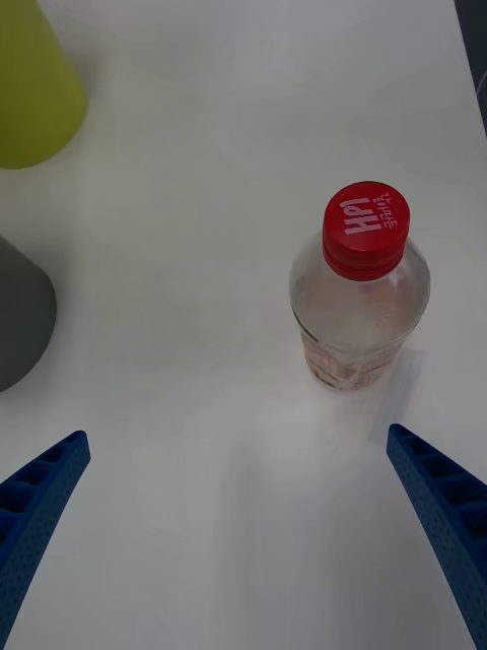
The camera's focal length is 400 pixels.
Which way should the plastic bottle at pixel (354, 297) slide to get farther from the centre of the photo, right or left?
right

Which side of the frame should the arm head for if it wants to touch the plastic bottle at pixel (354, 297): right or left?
right

